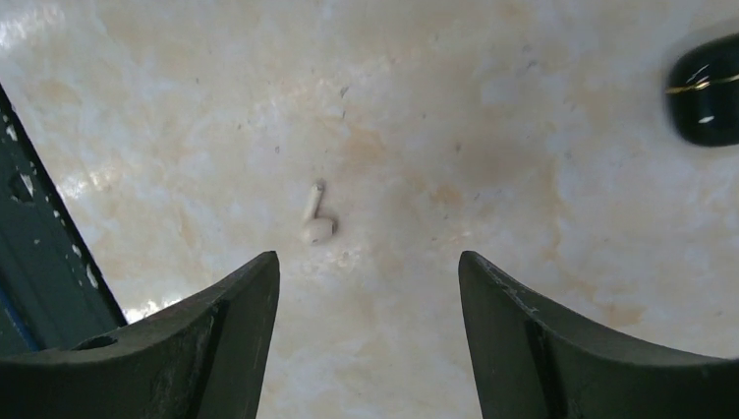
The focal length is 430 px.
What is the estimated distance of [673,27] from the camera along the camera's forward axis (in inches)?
7.03

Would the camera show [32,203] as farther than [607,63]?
Yes

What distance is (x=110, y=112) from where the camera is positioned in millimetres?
227

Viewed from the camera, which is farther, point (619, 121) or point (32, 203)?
point (32, 203)

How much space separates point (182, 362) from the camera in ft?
0.25

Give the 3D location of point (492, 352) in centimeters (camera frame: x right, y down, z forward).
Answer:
(3.1, 3.6, 10.7)

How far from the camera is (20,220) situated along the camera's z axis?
9.94 inches

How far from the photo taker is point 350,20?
7.76 inches

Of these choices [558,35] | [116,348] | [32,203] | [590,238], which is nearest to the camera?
[116,348]

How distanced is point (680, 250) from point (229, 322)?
0.706 feet

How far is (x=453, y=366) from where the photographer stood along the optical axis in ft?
0.79

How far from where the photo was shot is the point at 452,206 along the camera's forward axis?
0.21m

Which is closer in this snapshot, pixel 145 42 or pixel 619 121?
pixel 619 121

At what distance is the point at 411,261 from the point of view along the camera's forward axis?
8.94 inches

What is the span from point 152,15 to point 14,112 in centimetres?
10.1

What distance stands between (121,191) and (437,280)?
0.599ft

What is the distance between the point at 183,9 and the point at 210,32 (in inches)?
0.68

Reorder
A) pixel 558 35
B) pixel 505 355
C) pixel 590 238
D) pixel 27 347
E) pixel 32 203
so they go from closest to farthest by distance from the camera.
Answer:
pixel 505 355 < pixel 558 35 < pixel 590 238 < pixel 32 203 < pixel 27 347

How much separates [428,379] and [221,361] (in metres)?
0.18

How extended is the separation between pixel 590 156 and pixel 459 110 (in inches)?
2.61

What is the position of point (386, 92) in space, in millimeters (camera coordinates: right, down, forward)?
(8, -56, 204)

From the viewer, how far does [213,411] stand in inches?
3.53

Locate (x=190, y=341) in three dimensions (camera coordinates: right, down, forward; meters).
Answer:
(-0.033, 0.024, 0.078)
